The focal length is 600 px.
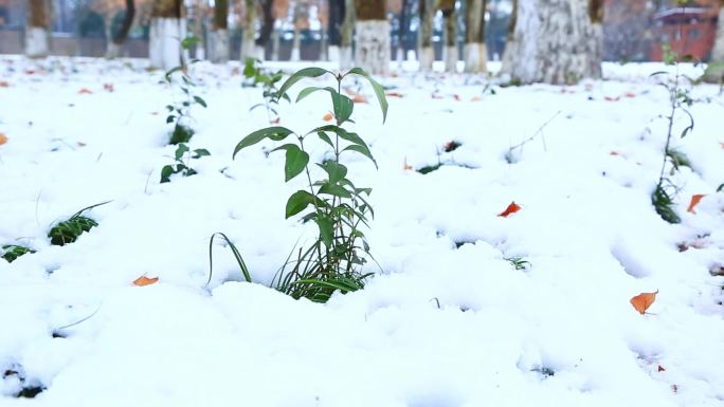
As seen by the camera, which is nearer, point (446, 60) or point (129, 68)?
point (129, 68)

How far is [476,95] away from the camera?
5.93m

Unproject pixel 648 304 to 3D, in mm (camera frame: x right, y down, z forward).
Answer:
(878, 312, 1828)

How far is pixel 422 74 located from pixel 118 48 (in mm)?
13616

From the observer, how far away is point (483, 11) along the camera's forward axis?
14039mm

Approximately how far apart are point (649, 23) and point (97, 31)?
3448 centimetres

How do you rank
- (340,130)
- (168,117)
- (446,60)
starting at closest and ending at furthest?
(340,130), (168,117), (446,60)

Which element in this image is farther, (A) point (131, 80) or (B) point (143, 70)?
(B) point (143, 70)

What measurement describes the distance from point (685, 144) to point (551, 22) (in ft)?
13.6

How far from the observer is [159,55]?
1019cm

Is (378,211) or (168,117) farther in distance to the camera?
(168,117)

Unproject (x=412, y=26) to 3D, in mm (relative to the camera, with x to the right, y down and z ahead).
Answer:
(4529, -15924, 53719)

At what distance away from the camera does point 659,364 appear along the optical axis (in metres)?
1.57

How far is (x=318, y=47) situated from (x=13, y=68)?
32.2m

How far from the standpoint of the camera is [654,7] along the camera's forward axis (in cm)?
4050

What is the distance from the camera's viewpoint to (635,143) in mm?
3484

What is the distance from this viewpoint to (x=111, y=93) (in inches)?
213

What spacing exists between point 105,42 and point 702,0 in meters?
31.6

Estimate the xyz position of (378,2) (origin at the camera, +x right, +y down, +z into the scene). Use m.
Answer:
(0.26, -3.21, 9.51)

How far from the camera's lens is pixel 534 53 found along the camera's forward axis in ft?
24.0

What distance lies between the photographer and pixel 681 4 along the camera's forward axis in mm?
2932

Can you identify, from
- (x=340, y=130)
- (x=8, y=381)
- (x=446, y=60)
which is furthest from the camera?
(x=446, y=60)

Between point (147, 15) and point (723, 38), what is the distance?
88.5 ft
